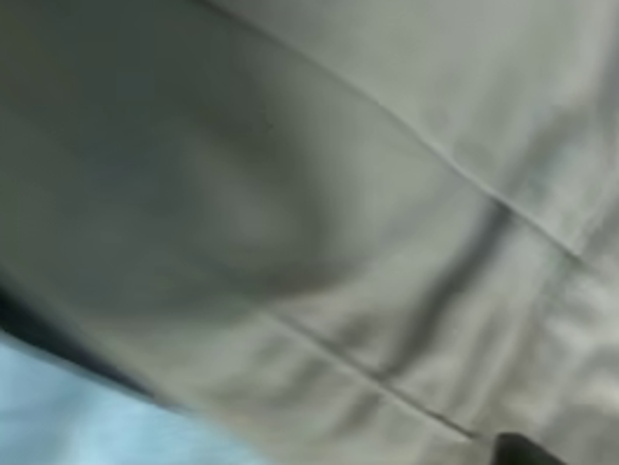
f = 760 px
estimated depth of the surface at [290, 3]: 12.6 cm
less depth (the surface at [568, 143] vs the surface at [253, 174]): the surface at [253, 174]
nearer the camera, the surface at [267, 101] or the surface at [606, 132]: the surface at [267, 101]
distance from camera to the surface at [183, 356]: 13.5 cm
true distance the surface at [183, 356] to the surface at [66, 244]: 2.9 cm
est. distance the surface at [568, 143] to the surface at [253, 174]: 6.5 cm
depth reading for the surface at [66, 244]: 12.4 cm
